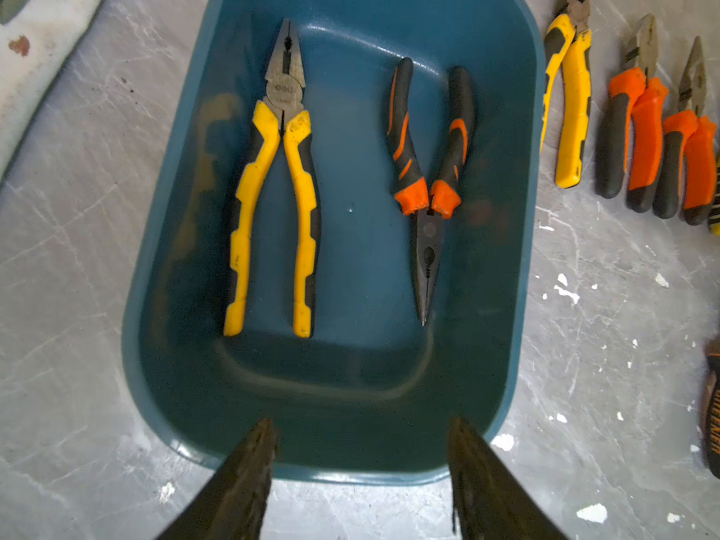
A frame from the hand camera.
Question: Given 11 centimeters, is the surface at [368, 64] nearer the camera than that?
Options: Yes | No
Answer: No

Question: Does the surface at [261, 479] lie farther from the camera than the surface at [632, 102]?
Options: No | Yes
Answer: No

Question: Distance between the surface at [632, 102] and the surface at [417, 23] please
Options: 4.3 centimeters | 2.1 centimeters | 9.1 centimeters | 19.2 centimeters
Answer: 19.2 centimeters

Question: How much extra depth does the surface at [417, 23] have over the surface at [268, 464]?
Options: 76.6 centimeters | 19.3 centimeters | 38.5 centimeters | 9.7 centimeters
Answer: 9.7 centimeters

